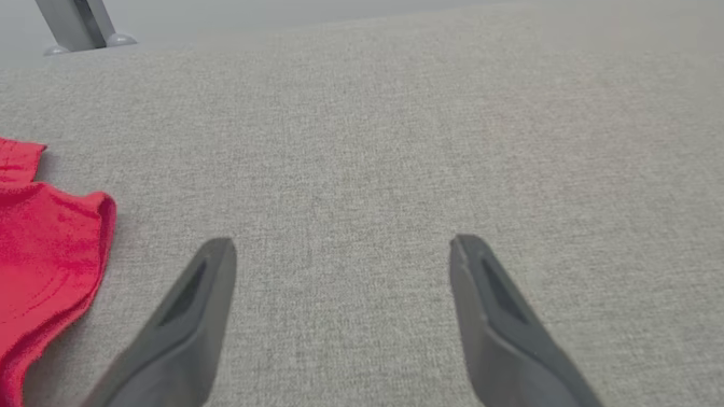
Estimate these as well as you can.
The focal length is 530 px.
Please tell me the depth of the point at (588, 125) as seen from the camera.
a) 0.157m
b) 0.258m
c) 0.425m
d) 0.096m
b
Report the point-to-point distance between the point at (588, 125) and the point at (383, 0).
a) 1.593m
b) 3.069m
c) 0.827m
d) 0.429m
d
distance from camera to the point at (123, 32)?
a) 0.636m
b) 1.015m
a
